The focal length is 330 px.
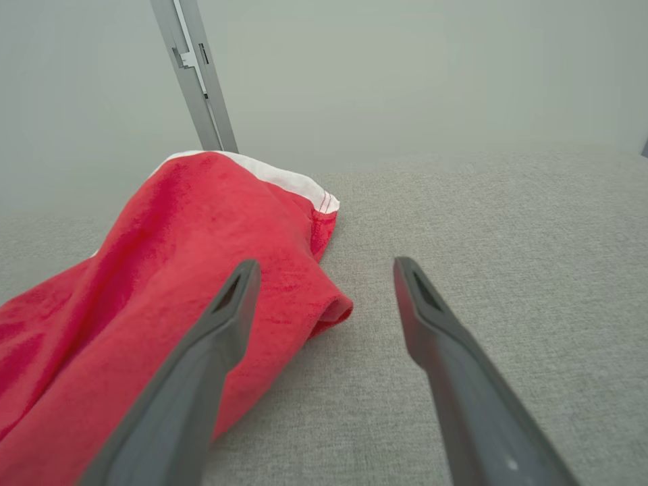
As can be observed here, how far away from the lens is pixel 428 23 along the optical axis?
598 millimetres

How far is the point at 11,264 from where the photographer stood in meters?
0.30

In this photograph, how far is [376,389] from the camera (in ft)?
0.56

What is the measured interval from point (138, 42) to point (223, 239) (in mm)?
622

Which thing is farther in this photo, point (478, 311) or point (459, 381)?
point (478, 311)

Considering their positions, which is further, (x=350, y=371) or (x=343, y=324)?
(x=343, y=324)

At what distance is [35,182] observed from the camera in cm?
73.3

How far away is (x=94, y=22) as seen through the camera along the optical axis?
0.57 meters

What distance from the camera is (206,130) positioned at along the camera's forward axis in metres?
0.69

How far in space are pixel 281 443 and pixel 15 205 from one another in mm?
966

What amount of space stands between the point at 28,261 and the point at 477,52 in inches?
30.02

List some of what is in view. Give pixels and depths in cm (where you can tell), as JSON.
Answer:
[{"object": "grey fabric-covered worktop", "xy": [524, 236], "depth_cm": 25.5}, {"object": "cloth", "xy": [152, 270]}]

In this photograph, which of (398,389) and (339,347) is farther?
(339,347)

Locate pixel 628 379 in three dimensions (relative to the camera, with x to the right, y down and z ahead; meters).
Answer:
(0.151, 0.068, 0.164)

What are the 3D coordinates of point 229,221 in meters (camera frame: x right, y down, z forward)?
(-0.054, -0.012, 0.187)

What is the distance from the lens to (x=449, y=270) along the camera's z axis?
233 millimetres

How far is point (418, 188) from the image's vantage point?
332 mm

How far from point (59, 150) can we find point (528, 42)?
983mm
